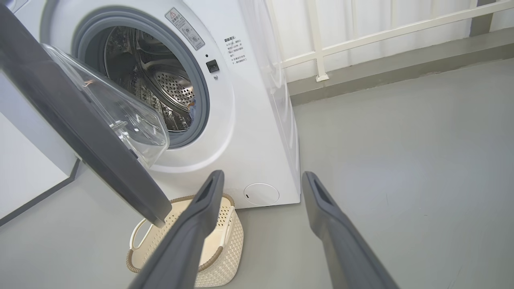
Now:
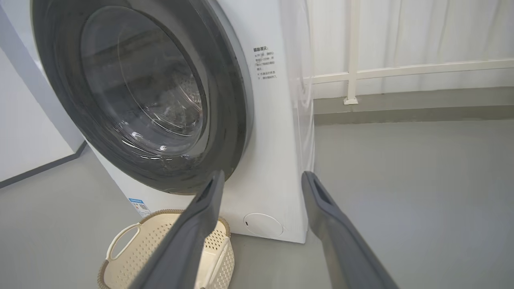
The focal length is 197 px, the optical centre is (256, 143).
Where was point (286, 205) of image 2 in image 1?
[277, 170]
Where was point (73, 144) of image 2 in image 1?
[66, 169]
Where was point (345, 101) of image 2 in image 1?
[317, 78]
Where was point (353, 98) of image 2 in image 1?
[323, 74]
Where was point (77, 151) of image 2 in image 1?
[71, 174]
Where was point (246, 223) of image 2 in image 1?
[247, 196]
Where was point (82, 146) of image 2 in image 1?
[74, 169]
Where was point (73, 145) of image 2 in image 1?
[66, 170]
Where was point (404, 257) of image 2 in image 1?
[384, 196]
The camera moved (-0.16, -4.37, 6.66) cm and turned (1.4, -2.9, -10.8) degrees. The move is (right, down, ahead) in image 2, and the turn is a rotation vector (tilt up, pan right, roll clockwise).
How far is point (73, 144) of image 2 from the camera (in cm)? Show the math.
In image 1: (66, 169)
Lens distortion: too large to triangulate
Depth by eye ≈ 132.5 cm
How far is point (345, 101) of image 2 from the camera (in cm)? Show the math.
In image 1: (317, 78)
Lens distortion: small
With the camera's turn undone = (317, 78) rotated by (-1.4, 2.9, 10.8) degrees = (338, 96)
Shift in x = 338 - 345 = -7 px, too small to triangulate
Depth by eye ≈ 98.4 cm
